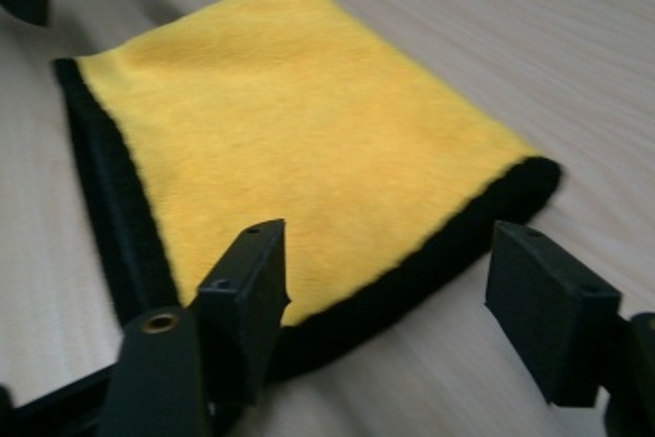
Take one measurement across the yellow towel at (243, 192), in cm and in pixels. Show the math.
True size ~ 17.5 cm
Edges: (100, 246), (474, 107)
Size in pixels = sqrt((474 - 100)**2 + (246 - 107)**2) = 399 px
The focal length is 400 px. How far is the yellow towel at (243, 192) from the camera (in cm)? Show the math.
Distance from the camera = focal length * true size / size in pixels = 400 * 17.5 / 399 = 17.5 cm
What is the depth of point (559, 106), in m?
0.20
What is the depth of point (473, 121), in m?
0.19
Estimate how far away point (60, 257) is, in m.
0.15
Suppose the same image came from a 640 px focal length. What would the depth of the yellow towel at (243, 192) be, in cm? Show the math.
Distance from the camera = focal length * true size / size in pixels = 640 * 17.5 / 399 = 28.1 cm
